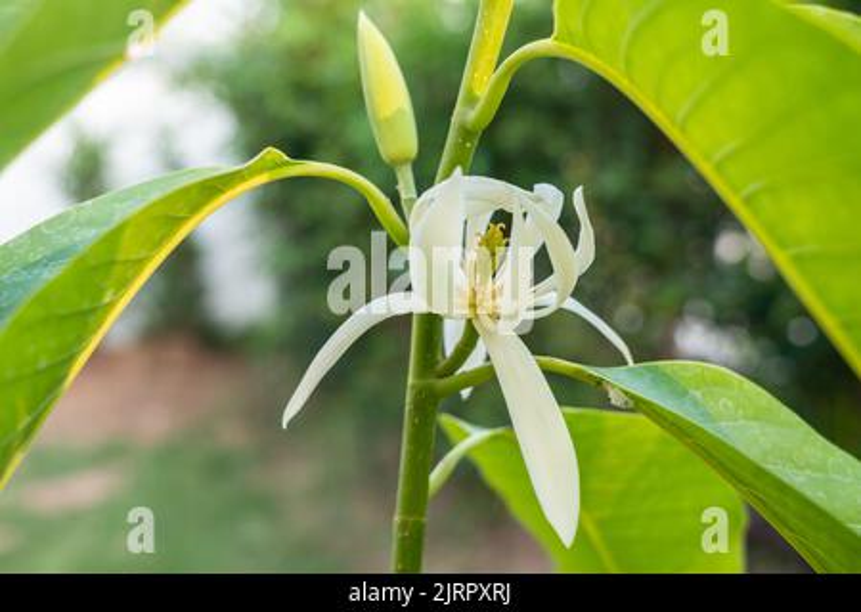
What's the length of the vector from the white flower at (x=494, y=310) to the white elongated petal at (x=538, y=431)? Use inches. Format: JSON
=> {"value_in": 0.9}
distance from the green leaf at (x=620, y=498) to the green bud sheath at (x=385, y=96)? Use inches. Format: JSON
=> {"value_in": 4.5}
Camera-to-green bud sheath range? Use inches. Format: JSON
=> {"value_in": 12.5}
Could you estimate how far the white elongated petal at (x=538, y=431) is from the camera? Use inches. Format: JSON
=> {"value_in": 11.6}
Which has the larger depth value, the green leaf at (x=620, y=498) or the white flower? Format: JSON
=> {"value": "green leaf"}
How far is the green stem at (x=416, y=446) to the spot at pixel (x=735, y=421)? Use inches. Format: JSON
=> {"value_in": 2.3}
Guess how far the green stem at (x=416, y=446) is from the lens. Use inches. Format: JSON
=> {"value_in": 12.3}
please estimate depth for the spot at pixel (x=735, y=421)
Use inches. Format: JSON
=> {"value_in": 11.3}
